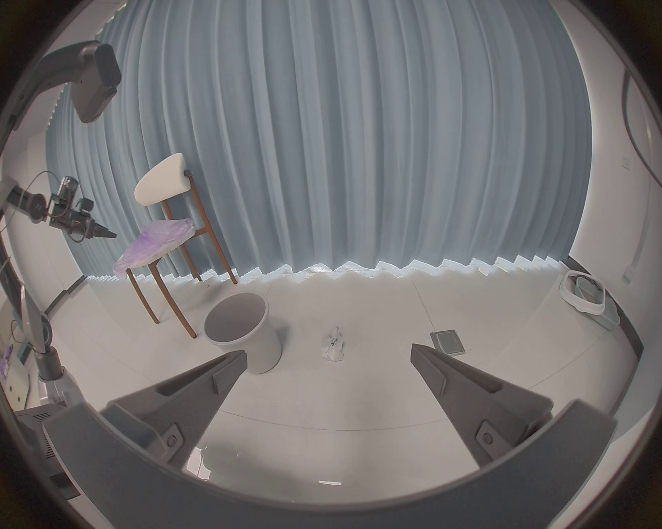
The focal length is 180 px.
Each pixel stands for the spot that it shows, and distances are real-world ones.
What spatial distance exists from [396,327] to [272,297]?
1.944 feet

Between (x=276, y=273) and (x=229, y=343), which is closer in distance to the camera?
(x=229, y=343)

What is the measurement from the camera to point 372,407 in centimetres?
44.1

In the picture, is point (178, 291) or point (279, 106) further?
point (178, 291)

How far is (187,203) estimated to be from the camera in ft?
2.44

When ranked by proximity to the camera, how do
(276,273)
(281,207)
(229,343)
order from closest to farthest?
(229,343), (281,207), (276,273)

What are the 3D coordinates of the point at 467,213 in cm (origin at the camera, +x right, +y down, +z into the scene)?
(74.0, -27.9, 79.8)

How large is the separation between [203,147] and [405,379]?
4.182 ft

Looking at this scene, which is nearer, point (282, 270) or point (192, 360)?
point (192, 360)

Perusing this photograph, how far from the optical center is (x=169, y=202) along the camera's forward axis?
2.593ft

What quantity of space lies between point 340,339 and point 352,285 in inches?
12.95

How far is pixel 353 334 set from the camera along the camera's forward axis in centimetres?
67.7

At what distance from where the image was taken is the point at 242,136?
65.4 cm

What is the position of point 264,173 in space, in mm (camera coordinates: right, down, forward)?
(-325, -452, 793)

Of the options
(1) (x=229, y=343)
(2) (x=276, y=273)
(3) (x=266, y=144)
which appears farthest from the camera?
(2) (x=276, y=273)

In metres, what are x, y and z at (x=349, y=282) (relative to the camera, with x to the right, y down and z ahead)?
(0.103, 0.095, 0.945)

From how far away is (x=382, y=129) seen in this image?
0.63 m

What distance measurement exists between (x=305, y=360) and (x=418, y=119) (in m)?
1.07

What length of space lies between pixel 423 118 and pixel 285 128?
607 millimetres

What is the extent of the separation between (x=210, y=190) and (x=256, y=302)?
0.64 metres

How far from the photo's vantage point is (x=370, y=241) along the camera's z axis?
3.031ft

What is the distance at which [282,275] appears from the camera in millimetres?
1010

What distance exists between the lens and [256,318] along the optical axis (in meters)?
0.62
